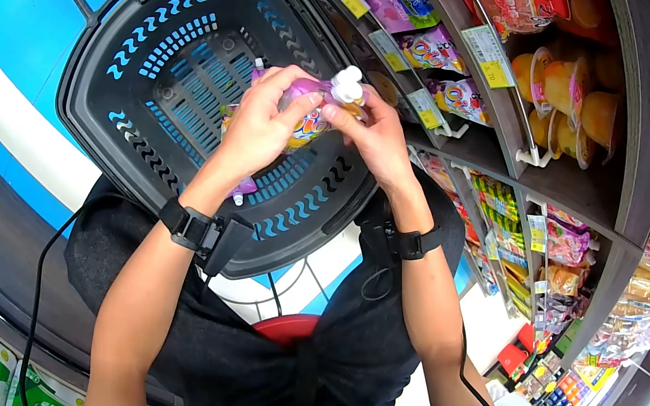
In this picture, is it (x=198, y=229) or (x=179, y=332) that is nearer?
(x=198, y=229)

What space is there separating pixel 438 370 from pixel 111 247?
0.412 metres

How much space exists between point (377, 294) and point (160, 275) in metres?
0.319

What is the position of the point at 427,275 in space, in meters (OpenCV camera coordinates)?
(0.126, 0.088, 0.324)

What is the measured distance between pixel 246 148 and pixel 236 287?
796mm

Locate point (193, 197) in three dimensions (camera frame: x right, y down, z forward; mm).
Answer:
(-119, -6, 242)

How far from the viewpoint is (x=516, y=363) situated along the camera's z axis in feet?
7.689

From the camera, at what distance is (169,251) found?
23.1cm

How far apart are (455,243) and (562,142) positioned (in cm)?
22.7

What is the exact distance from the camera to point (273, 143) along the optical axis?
25.5cm

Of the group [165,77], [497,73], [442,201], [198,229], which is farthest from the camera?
[165,77]

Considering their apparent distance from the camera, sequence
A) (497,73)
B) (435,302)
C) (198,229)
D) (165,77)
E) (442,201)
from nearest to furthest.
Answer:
1. (198,229)
2. (497,73)
3. (435,302)
4. (442,201)
5. (165,77)

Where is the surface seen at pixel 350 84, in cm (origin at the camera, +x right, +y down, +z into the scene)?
(2.4, -11.1, 25.0)

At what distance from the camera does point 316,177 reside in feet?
1.906

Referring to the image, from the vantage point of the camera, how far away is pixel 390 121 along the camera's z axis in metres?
0.305

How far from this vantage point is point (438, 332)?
323 millimetres

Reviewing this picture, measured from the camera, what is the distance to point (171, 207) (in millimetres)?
232

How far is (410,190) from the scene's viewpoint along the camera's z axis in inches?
12.11

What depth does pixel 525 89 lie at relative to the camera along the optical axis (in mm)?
281

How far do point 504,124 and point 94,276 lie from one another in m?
0.534

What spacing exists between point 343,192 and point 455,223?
0.668 ft

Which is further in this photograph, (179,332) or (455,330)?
(455,330)
